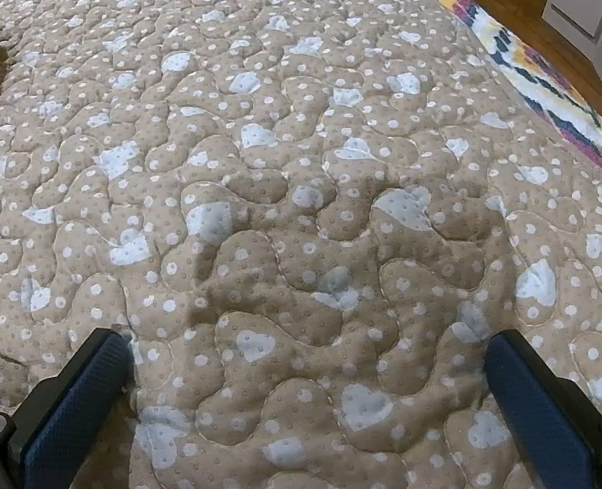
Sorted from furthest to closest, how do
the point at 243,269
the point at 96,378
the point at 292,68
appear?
the point at 292,68
the point at 243,269
the point at 96,378

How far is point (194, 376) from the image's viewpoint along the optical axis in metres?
0.102

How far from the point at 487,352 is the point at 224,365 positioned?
0.067 m

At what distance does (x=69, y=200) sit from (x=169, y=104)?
56mm

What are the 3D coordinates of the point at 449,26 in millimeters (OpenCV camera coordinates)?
(79, -114, 196)

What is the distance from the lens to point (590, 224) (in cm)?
12.5

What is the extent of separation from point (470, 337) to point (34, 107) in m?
0.199

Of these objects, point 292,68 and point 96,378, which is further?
point 292,68

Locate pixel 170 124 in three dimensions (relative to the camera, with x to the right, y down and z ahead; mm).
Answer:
(-49, -44, 152)

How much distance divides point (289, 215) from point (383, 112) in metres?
0.059

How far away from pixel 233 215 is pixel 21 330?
7.5cm

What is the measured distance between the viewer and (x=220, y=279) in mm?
116

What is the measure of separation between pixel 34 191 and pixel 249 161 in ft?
0.270

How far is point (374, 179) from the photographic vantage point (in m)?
0.134

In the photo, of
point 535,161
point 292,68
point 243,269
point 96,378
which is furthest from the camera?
point 292,68

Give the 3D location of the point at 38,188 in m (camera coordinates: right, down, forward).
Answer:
(-0.097, -0.019, 0.137)

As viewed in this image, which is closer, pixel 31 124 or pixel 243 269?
pixel 243 269

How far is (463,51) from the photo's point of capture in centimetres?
18.3

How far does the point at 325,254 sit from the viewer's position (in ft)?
0.394

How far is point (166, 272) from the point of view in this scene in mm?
118

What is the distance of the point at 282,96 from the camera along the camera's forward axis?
0.158 meters

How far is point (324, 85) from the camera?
0.531 ft

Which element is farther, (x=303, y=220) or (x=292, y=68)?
(x=292, y=68)
